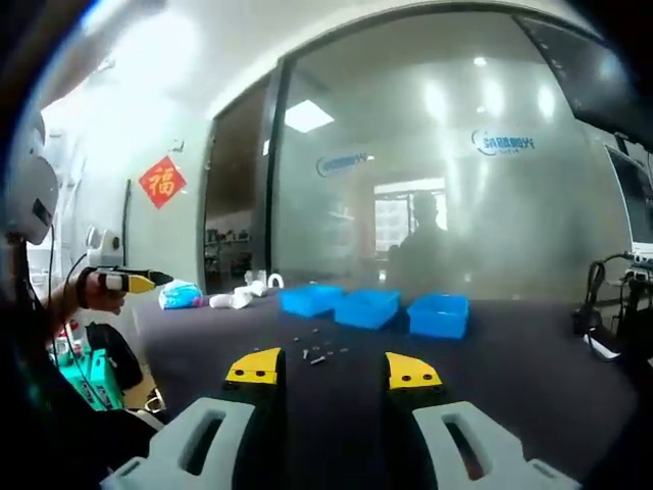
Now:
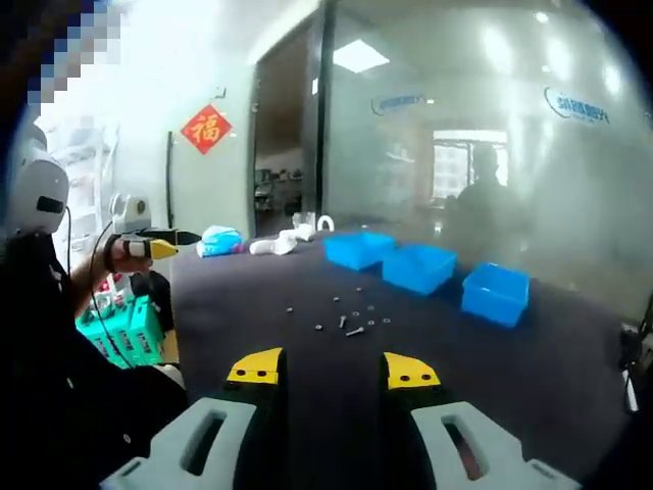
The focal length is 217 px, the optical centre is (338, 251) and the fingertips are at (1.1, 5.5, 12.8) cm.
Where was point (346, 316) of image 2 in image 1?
[307, 350]
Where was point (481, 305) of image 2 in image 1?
[426, 327]
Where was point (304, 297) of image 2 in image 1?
[267, 340]
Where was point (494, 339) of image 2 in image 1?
[443, 349]
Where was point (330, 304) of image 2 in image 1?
[291, 343]
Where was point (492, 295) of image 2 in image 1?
[434, 315]
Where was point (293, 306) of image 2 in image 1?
[258, 347]
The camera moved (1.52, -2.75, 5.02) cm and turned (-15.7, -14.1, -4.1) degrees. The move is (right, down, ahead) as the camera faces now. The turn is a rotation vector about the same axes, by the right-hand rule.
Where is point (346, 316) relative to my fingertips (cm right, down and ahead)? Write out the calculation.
In image 1: (307, 350)
Lens distortion: too large to triangulate
Estimated depth: about 30.8 cm
Right of the camera: about 1.2 cm
Down from the camera: about 9.6 cm
From the fingertips = (right, down, depth) - fingertips = (1.2, 9.6, 30.8) - (1.1, 5.5, 12.8) = (0.1, 4.1, 18.0) cm
Is that point where the fingertips would close? no
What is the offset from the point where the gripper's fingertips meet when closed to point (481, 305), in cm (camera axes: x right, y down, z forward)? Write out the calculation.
In image 1: (426, 327)
Lens distortion: noticeable, but triangulation still works here
With the camera's turn undone = (426, 327) rotated by (15.7, 14.1, 4.1) degrees = (484, 279)
Shift in y = 279 - 305 = -26 px
Pixels from centre = 279 - 251 = 28 px
Depth = (focal length * move down - pixels from centre * move ahead) / shift = (217 * (-2.75) - 28 * 5.02) / (-26) = (-596.75 - 140.56) / (-26) = -737.31 / (-26) = 28.4 cm
Right of the camera: about 22.9 cm
Down from the camera: about 8.7 cm
From the fingertips = (right, down, depth) - fingertips = (22.9, 8.7, 28.4) - (1.1, 5.5, 12.8) = (21.8, 3.2, 15.6) cm
Is that point where the fingertips would close? no
